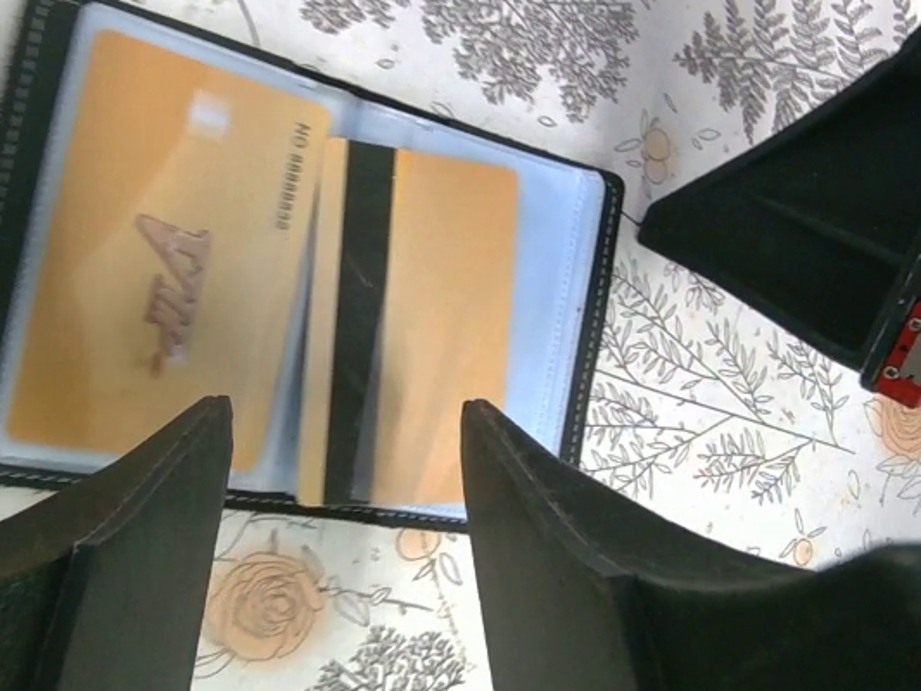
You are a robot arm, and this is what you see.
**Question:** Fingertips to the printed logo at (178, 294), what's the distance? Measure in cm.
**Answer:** Roughly 4.5 centimetres.

